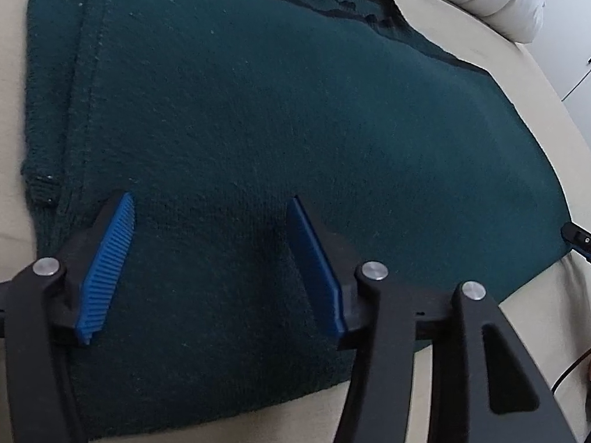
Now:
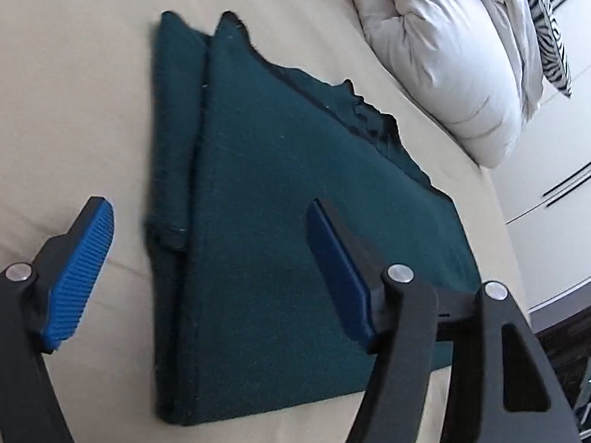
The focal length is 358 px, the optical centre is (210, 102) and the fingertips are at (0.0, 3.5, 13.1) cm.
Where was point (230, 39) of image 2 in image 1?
out of view
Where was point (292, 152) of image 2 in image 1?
[232, 47]
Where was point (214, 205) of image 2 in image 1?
[97, 135]
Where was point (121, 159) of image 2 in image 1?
out of view
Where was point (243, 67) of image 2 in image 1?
out of view
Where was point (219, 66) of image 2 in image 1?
out of view
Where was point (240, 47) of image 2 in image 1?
out of view
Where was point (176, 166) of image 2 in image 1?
[42, 97]
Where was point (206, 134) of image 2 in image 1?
[80, 49]
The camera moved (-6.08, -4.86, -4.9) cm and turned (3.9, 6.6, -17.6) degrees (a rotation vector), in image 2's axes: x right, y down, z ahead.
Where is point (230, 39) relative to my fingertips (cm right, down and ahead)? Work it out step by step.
Same point in image 1: out of view, so can't triangulate
Estimated depth ≈ 26.2 cm
Right of the camera = (x - centre x) × depth / focal length = (230 - 210) × 26.2 / 358 = 1.5 cm
Down from the camera = (y - centre y) × depth / focal length = (39 - 102) × 26.2 / 358 = -4.6 cm
Offset = (right, down, depth) - fingertips = (1.5, -4.6, 26.2) - (0.0, 3.5, 13.1) = (1.5, -8.1, 13.1) cm
Between the fingers? no
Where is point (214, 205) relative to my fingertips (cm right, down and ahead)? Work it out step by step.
Same point in image 1: (97, 135)
Lens distortion: small
Without the rotation = (97, 135) rotated by (-3.9, -6.6, 17.6) degrees = (41, 117)
Shift in x = 41 - 214 = -173 px
Pixels from centre = 41 - 210 = -169 px
Depth = (focal length × move right - pixels from centre × move ahead) / shift = (358 × (-6.08) - (-169) × (-4.9)) / (-173) = (-2176.64 - 828.1) / (-173) = -3004.74 / (-173) = 17.4 cm
Right of the camera ≈ 0.2 cm
Down from the camera ≈ 5.2 cm
Offset = (right, down, depth) - fingertips = (0.2, 5.2, 17.4) - (0.0, 3.5, 13.1) = (0.2, 1.7, 4.3) cm
Between the fingers? no
